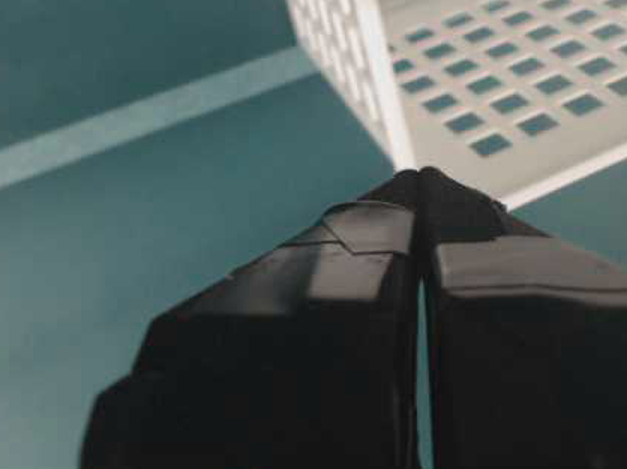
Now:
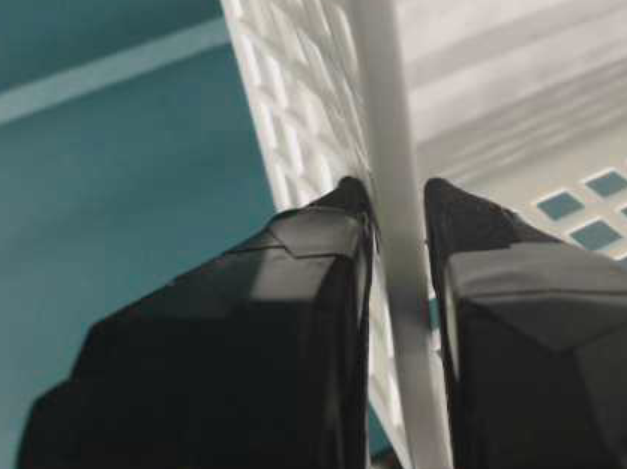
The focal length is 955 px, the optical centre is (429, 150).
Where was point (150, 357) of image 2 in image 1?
on the gripper
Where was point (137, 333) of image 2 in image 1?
on the gripper
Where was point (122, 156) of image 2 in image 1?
hidden
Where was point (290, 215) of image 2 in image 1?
on the gripper
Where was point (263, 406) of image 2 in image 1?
on the gripper
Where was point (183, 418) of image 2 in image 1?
on the gripper
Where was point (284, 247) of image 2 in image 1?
on the gripper
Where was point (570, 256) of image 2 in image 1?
on the gripper
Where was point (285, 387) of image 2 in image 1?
on the gripper
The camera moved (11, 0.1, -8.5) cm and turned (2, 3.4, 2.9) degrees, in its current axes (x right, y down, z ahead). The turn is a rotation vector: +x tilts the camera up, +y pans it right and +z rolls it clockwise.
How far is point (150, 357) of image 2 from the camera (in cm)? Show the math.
Same point in image 1: it moves with the camera, so can't triangulate
Estimated depth ≈ 8.0 cm
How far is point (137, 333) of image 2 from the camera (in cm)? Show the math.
Same point in image 1: it moves with the camera, so can't triangulate
Estimated depth ≈ 8.6 cm
